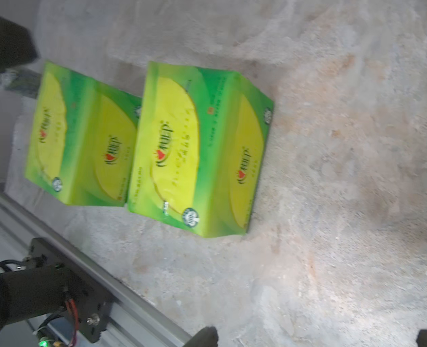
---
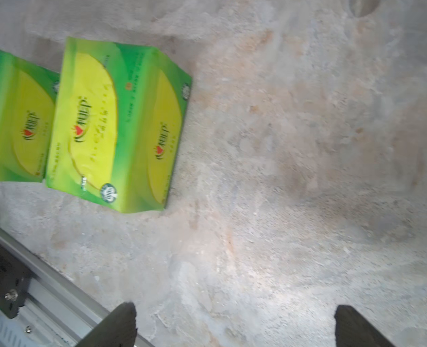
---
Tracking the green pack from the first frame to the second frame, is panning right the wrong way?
yes

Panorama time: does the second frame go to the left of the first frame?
no

